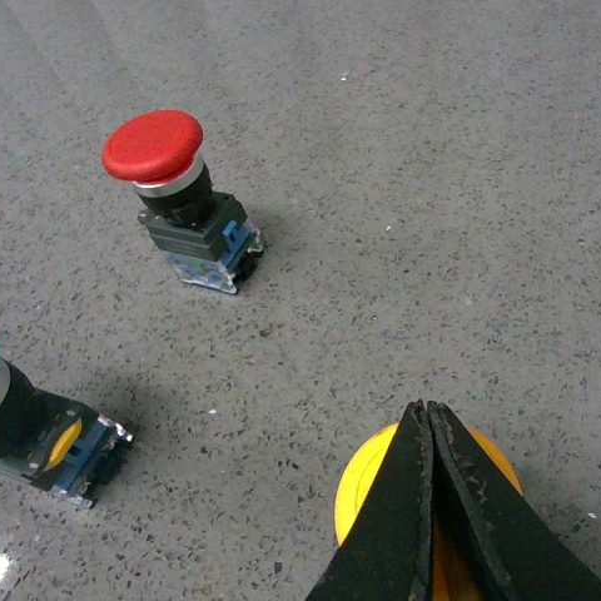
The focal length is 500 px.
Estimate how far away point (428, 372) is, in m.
0.205
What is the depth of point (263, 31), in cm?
39.7
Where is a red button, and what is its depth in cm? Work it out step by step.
Location: (155, 147)
Edge pixels: (104, 146), (199, 146)
Size in pixels = 199 - 104 = 95 px
Physical size ≈ 3.5 cm
Distance from the camera = focal length * physical size / size in pixels = 500 * 3.5 / 95 = 18.4 cm
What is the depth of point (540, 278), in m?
0.224
